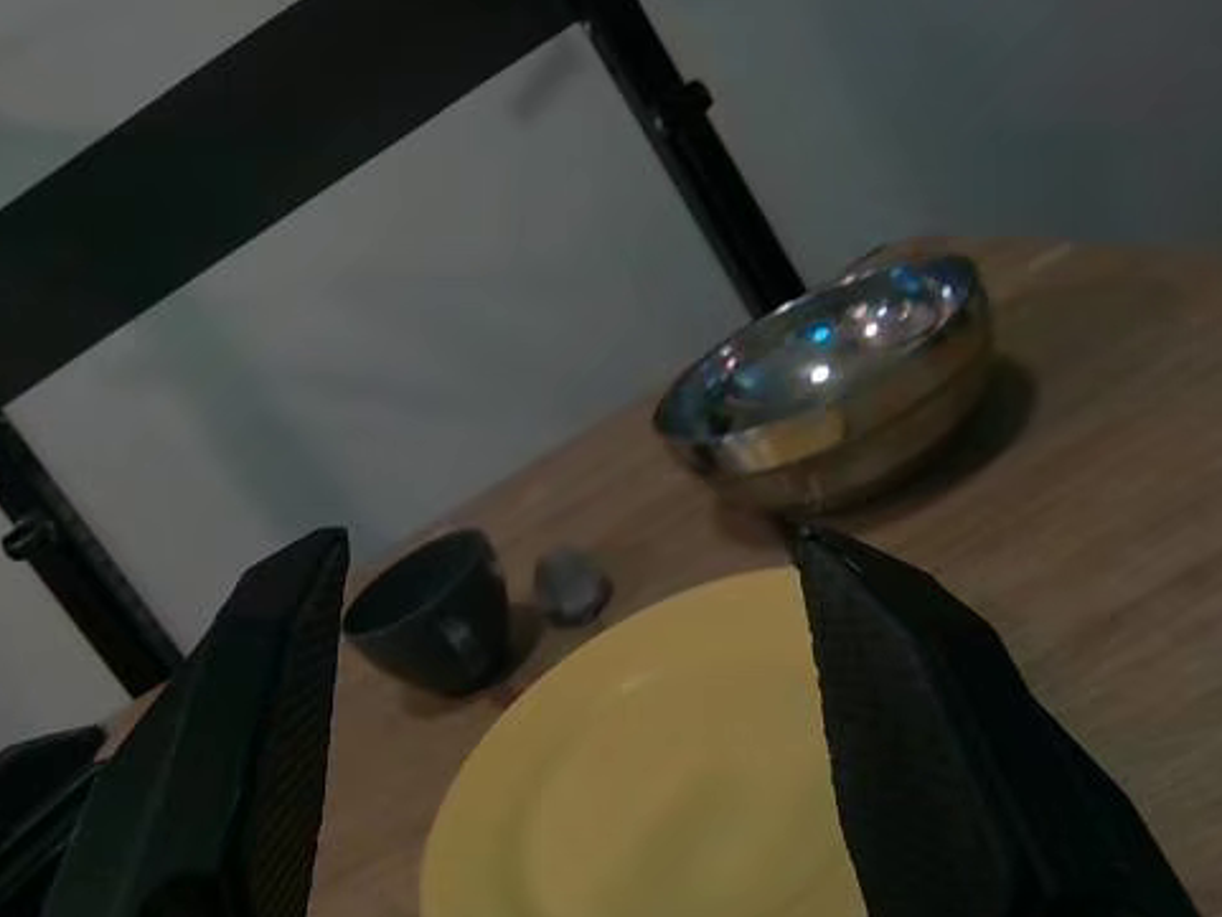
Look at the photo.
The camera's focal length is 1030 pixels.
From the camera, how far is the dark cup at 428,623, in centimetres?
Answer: 51.4 cm
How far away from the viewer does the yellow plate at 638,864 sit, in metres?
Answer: 0.343 m
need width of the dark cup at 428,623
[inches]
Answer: 3.2 in
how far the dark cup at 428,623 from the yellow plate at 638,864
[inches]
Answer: 7.6 in
